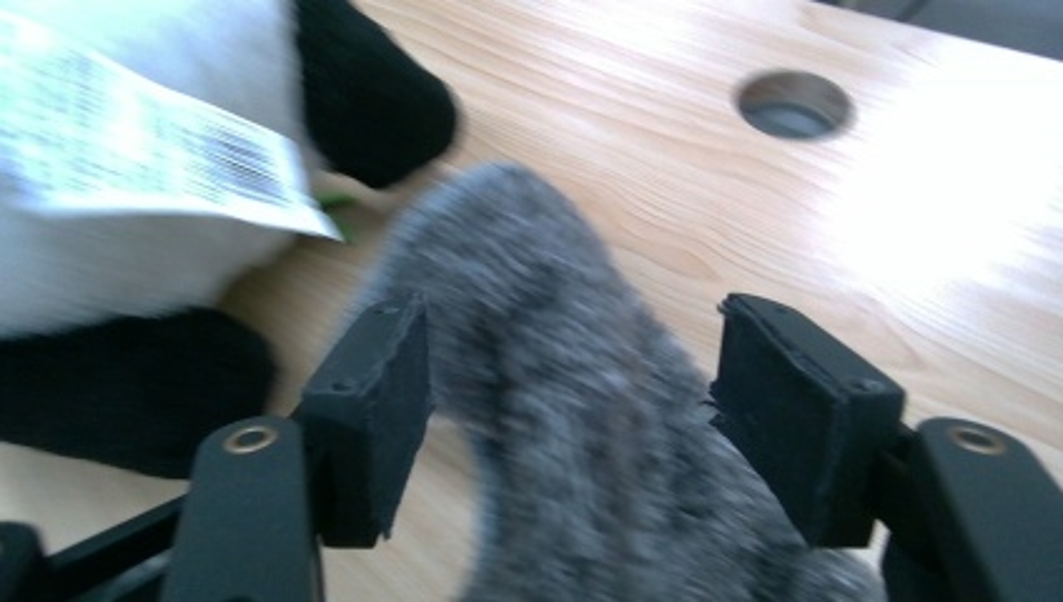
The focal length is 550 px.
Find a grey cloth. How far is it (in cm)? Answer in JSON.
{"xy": [633, 512], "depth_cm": 12.6}
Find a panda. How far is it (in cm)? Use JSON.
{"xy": [134, 369], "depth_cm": 15.1}
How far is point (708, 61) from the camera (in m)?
0.26
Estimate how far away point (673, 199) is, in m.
0.21
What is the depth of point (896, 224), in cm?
20.0
